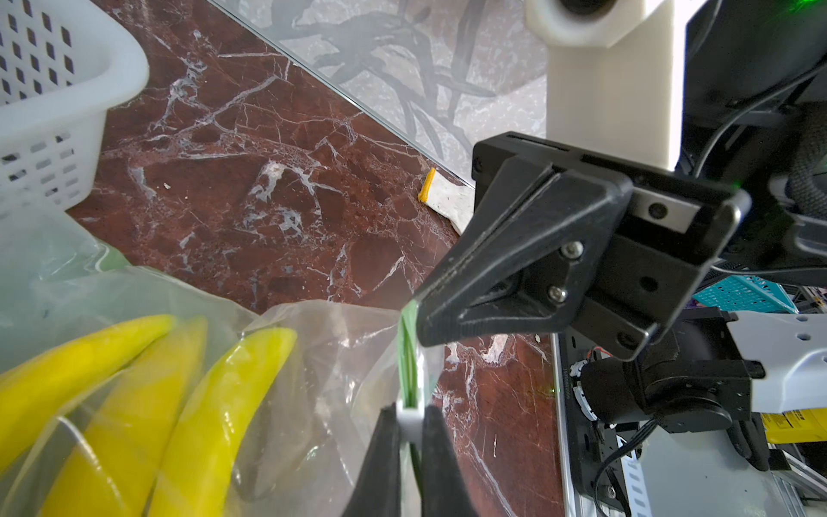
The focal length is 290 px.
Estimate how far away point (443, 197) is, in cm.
39.4
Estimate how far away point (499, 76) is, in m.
0.427
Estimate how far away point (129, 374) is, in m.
0.144
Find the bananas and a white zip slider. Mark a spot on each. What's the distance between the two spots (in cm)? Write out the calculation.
Bananas: pixel (215, 403), depth: about 14.6 cm
White zip slider: pixel (409, 419), depth: about 8.6 cm
Gap in the image plane: about 10.1 cm
Depth gap = 14.6 - 8.6 = 6.0 cm
Distance = sqrt(gap in the image plane^2 + depth gap^2) = sqrt(10.1^2 + 6.0^2) = 11.7 cm
